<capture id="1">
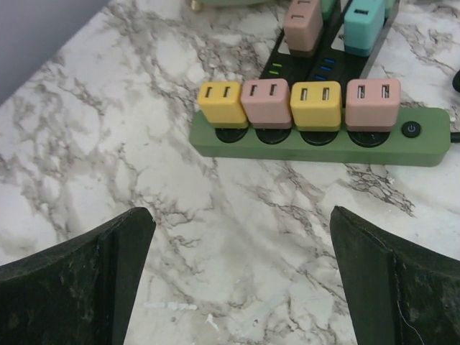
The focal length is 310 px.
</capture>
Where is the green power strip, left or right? Right.
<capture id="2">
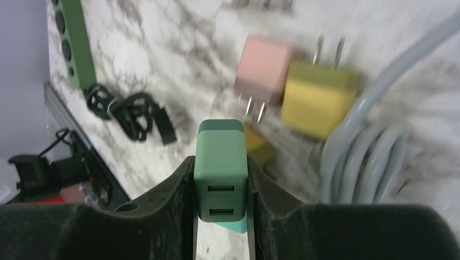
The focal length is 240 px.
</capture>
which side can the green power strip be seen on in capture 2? Left.
